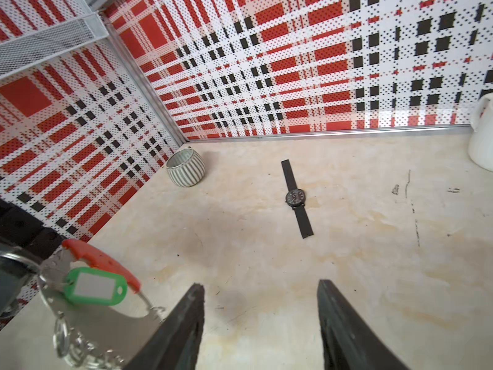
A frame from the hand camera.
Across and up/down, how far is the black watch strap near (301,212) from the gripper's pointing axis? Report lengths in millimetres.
right 79 millimetres / down 139 millimetres

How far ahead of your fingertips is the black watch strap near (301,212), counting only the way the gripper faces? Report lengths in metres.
0.271 metres

